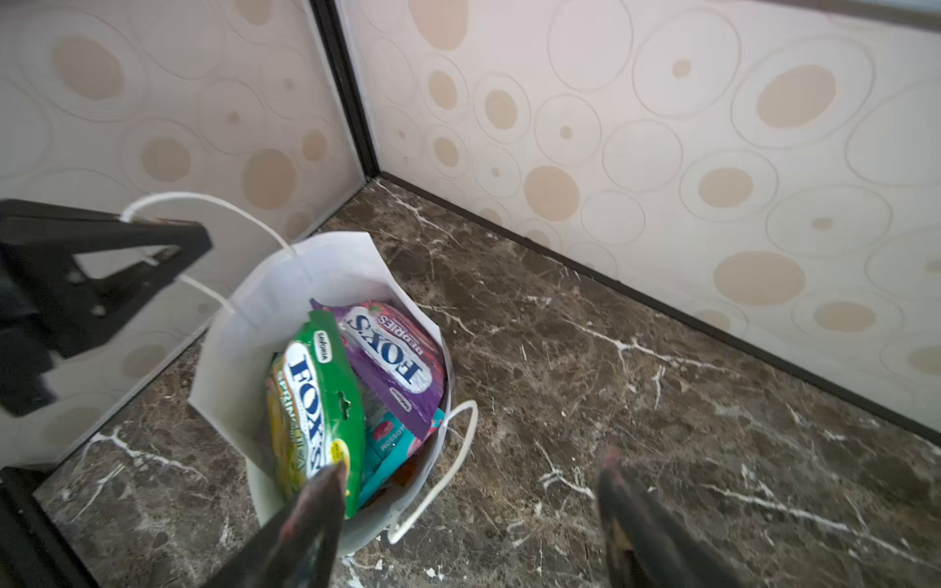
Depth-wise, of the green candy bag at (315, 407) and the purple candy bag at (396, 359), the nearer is the green candy bag.
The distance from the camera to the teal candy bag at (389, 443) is twenty-six centimetres.
